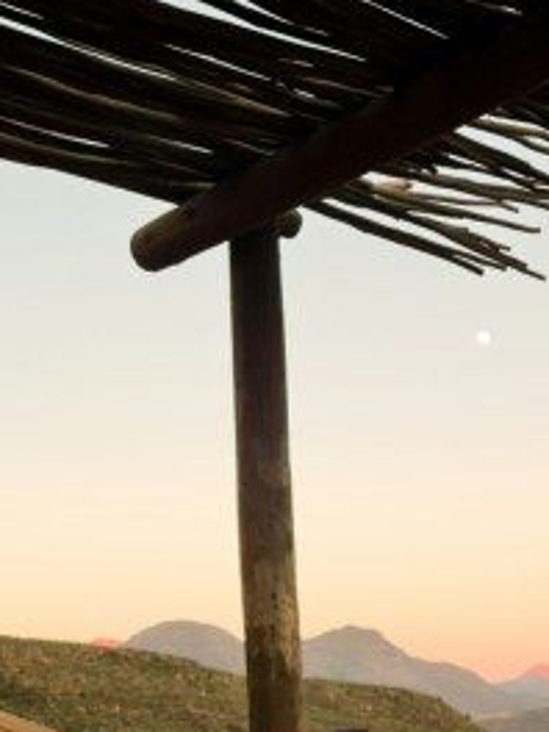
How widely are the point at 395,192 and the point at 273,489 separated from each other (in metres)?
0.63

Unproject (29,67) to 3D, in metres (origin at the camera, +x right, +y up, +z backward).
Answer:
(-0.36, 0.44, -2.31)

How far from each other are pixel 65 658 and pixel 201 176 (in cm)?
1743

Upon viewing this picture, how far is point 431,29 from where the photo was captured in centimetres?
222

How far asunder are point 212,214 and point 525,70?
827 millimetres

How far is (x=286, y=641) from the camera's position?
2860mm

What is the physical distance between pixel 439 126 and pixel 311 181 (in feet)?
1.10

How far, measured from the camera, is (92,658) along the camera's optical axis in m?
20.0

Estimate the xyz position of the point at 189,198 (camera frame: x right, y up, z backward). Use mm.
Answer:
(-157, 313, -2860)

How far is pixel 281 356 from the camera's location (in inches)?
115

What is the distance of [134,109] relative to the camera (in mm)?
2470

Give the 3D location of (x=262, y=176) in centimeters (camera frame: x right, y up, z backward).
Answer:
(-2, 33, -268)

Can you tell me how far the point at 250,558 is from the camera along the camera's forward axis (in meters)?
2.88

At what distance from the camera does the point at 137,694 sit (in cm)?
1720

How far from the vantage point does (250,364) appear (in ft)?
9.51

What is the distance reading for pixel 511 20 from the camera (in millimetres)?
2153
